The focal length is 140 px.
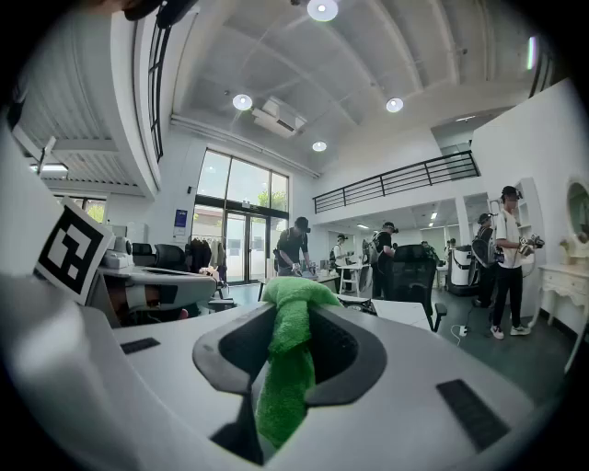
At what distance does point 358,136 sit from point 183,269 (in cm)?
648.4

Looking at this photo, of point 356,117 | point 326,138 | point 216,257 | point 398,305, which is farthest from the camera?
point 326,138

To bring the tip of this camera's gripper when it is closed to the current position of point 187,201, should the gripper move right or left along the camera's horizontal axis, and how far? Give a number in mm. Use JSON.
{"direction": "left", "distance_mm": 2875}

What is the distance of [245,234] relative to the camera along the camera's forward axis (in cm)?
449.0

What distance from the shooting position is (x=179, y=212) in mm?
3024

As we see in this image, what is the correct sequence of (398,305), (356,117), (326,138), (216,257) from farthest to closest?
(326,138), (356,117), (216,257), (398,305)

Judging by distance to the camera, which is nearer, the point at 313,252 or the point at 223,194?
the point at 223,194

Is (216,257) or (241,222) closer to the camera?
(216,257)

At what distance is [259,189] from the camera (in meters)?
4.986

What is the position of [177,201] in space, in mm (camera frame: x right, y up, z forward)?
(-3081, 844, 2999)

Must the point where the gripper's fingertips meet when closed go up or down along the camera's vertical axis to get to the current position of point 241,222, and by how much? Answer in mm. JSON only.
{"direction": "up", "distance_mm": 442}

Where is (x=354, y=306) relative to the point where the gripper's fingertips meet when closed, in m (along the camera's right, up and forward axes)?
(0.325, -0.327, 0.535)

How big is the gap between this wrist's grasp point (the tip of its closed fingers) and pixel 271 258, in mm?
5038

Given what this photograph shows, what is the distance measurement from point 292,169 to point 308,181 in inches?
40.22

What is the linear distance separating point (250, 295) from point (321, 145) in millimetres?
5360

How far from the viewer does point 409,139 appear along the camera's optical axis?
10.388 ft

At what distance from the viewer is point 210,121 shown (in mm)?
3296

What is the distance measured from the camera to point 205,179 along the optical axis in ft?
12.188

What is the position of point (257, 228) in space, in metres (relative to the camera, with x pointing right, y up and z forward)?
(-1.287, 0.183, 4.809)

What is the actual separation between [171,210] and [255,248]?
2794 mm

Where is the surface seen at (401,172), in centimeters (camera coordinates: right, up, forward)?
(336.1, 191.1, 348.2)

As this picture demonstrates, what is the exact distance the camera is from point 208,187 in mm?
3763

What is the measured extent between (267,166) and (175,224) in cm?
386.5

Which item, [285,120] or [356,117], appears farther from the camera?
[356,117]

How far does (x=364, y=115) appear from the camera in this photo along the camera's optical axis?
12.780ft

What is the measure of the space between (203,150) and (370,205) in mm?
5652

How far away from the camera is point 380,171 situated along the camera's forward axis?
400.1 centimetres
